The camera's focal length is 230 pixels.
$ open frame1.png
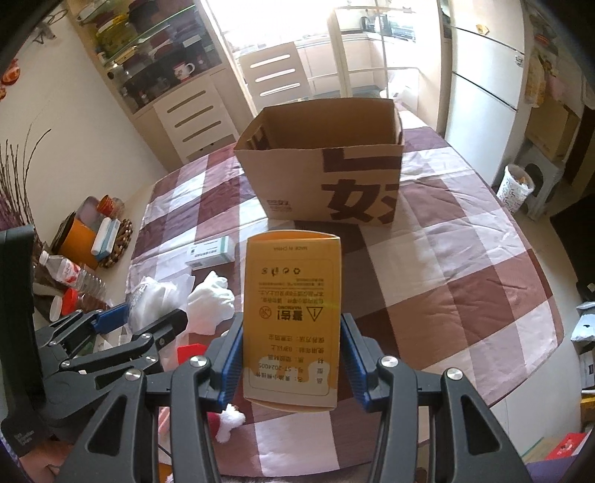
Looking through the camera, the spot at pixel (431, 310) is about 10.9 inches away.
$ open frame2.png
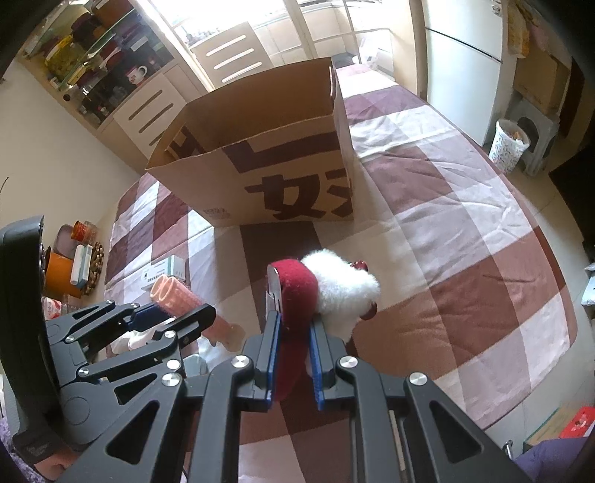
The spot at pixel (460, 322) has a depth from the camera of 8.0 inches.
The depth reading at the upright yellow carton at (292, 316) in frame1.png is 3.8 inches.
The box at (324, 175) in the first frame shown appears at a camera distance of 11.1 inches.
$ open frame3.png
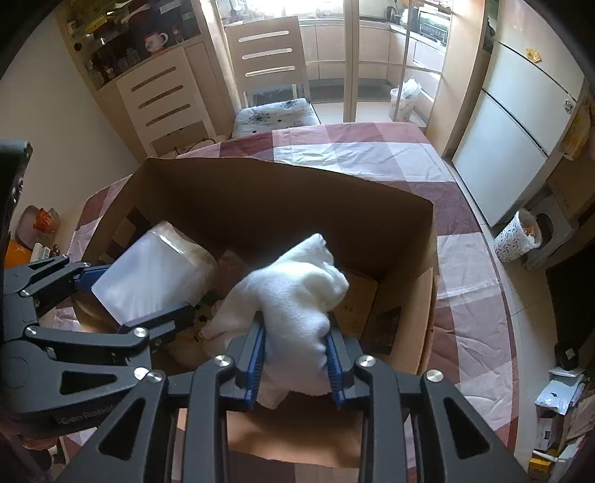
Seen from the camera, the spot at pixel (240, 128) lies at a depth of 35.7 inches.
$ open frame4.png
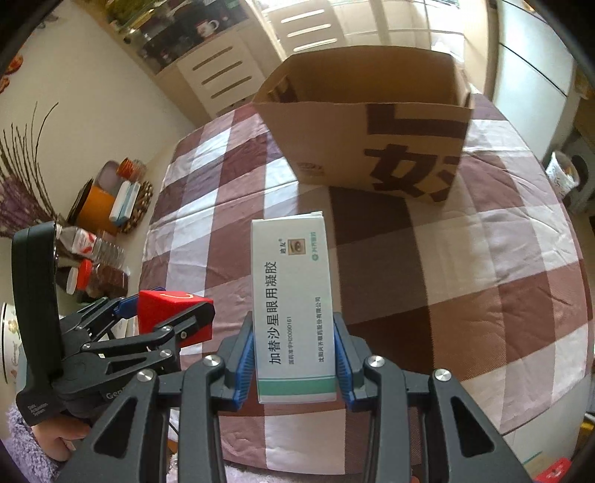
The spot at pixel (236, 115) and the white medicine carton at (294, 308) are 23.7 inches apart.
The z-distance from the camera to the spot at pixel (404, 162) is 8.2 inches.
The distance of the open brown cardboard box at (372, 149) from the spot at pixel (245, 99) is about 45.1 inches.
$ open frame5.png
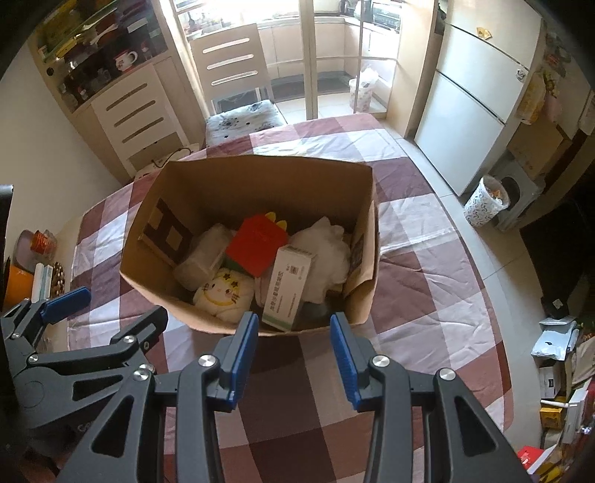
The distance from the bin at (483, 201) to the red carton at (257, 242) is 54.1 inches.
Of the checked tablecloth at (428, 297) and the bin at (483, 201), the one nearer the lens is the checked tablecloth.
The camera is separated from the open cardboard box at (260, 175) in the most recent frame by 9.1 inches.
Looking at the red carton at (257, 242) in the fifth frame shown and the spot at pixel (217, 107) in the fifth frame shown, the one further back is the spot at pixel (217, 107) in the fifth frame shown.
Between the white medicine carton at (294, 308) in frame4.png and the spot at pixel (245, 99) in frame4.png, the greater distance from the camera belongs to the spot at pixel (245, 99) in frame4.png.
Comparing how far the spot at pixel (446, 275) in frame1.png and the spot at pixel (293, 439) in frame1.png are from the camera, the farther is the spot at pixel (446, 275) in frame1.png.
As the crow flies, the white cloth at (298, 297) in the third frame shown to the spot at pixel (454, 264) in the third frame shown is 10.8 inches.
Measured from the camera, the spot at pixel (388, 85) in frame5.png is 52.2 inches away.
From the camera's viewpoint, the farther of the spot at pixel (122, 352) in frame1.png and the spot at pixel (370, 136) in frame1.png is the spot at pixel (370, 136) in frame1.png.
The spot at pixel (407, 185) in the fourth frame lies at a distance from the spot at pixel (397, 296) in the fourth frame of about 5.4 inches.
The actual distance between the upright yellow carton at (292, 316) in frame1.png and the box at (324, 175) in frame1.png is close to 9.1 inches.
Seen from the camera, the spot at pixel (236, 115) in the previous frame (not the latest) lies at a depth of 20.4 inches.
